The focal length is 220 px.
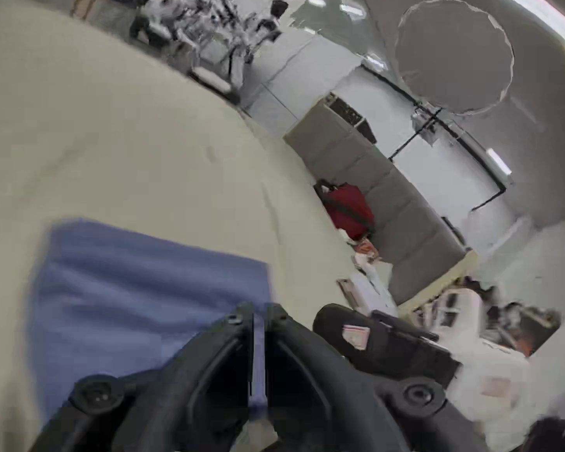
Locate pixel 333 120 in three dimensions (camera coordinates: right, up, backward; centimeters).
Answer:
(29.1, 57.6, -111.2)

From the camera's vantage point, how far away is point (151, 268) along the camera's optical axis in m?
0.19

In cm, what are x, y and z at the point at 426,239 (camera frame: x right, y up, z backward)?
(58.1, -6.4, -78.3)

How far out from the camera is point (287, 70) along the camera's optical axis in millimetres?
2770

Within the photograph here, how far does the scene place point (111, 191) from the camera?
20.5cm

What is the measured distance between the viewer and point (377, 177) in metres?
0.93

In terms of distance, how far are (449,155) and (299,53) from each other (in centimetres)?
556.6

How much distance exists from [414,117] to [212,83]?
636.2 centimetres

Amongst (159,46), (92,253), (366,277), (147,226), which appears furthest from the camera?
(159,46)

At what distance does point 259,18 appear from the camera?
1652mm

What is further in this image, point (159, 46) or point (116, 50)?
point (159, 46)

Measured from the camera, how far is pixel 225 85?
2.04 metres

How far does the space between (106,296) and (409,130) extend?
7542 millimetres

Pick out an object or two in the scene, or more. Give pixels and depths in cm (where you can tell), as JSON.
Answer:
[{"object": "blue shirt", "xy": [137, 295], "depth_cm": 16.4}, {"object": "grey padded board", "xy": [396, 191], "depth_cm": 87.8}, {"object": "pale green sheet", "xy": [50, 136]}, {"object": "red bag", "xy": [349, 208], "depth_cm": 85.5}]

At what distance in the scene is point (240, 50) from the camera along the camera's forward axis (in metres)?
1.87

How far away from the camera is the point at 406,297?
2.591 ft

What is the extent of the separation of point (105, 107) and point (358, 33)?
965.1 centimetres

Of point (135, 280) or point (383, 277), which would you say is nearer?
point (135, 280)
